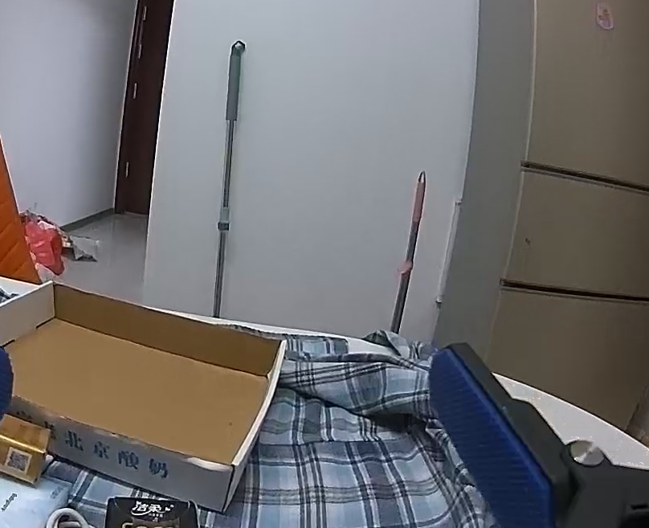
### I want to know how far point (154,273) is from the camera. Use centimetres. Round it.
152

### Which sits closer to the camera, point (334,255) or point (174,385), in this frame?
point (174,385)

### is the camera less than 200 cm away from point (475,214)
yes

